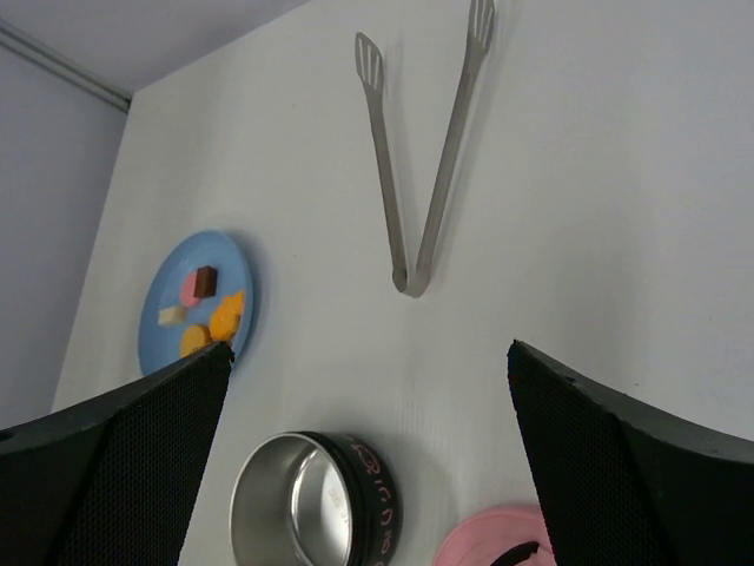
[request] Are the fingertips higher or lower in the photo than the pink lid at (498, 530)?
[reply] higher
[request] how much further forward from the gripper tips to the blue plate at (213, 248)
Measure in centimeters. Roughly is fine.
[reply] approximately 31 cm
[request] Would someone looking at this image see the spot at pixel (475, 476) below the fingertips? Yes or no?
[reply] yes
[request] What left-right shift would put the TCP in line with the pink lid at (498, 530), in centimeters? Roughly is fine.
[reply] right: 8 cm
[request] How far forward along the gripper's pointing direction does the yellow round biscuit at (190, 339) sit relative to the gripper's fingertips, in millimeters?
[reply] approximately 210 mm
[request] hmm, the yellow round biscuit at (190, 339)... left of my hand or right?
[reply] left
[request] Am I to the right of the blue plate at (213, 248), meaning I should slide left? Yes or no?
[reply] yes
